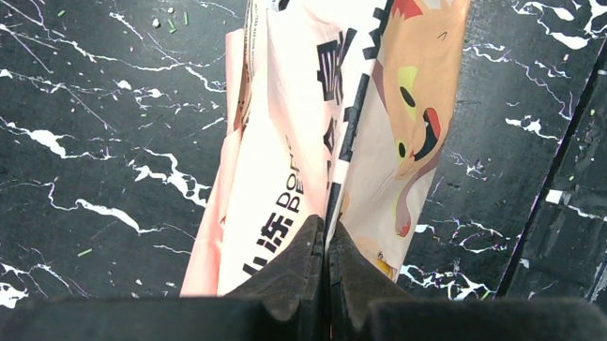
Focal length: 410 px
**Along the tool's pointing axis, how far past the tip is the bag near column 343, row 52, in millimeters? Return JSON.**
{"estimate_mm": 26}

